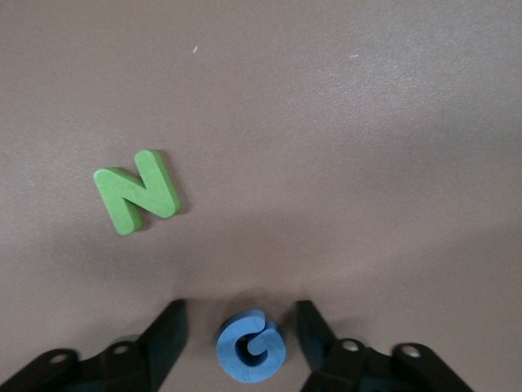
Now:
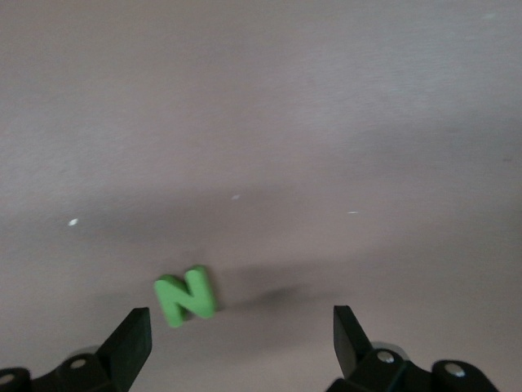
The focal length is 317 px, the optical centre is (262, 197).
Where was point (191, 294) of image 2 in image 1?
[144, 186]
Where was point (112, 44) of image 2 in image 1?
out of view
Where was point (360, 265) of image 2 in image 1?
[370, 133]
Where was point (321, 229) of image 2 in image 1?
[314, 85]
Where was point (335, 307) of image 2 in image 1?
on the gripper
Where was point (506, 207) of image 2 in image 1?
out of view
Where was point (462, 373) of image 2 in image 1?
on the gripper
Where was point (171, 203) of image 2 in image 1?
[113, 68]
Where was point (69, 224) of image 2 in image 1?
out of view
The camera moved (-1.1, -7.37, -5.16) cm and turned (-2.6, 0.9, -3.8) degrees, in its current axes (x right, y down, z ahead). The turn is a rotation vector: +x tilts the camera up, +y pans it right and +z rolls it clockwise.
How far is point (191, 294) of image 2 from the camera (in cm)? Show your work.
In image 1: (144, 186)
Lens distortion: small
With the camera's turn undone = (144, 186) rotated by (2.6, -0.9, 3.8) degrees = (139, 163)
Parallax in y = 163 - 294 = -131 px
Pixels from centre = 163 - 197 = -34 px
Depth = (focal length × move down - pixels from centre × move ahead) / parallax = (317 × (-7.37) - (-34) × (-5.16)) / (-131) = (-2336.29 - 175.44) / (-131) = -2511.73 / (-131) = 19.2 cm
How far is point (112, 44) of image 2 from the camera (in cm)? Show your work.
In image 1: out of view, so can't triangulate
Depth ≈ 18.0 cm
